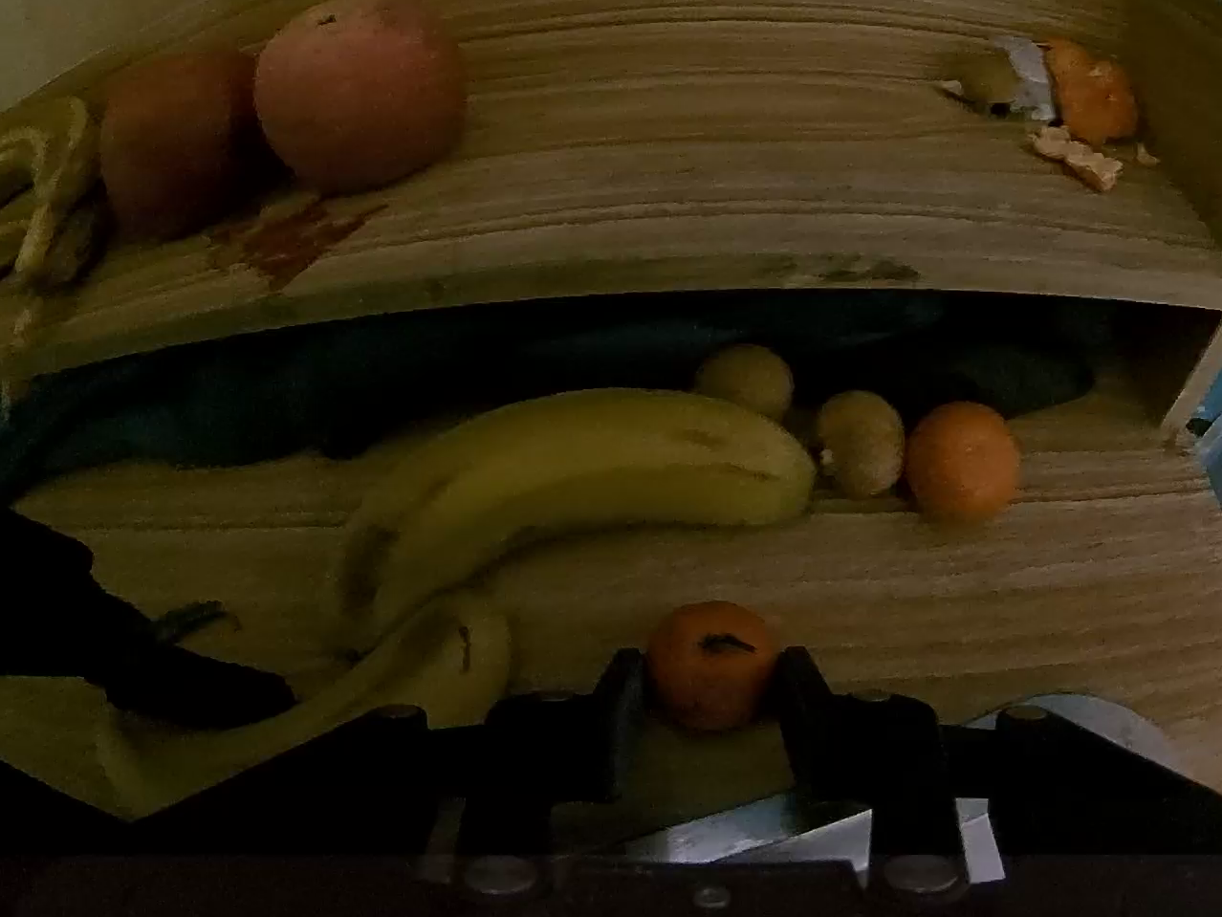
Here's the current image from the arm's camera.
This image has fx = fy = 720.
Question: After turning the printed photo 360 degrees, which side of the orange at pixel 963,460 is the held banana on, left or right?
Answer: left

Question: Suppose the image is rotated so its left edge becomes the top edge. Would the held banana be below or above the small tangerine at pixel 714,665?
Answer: above

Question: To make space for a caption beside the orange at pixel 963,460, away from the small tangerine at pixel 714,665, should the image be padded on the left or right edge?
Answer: right

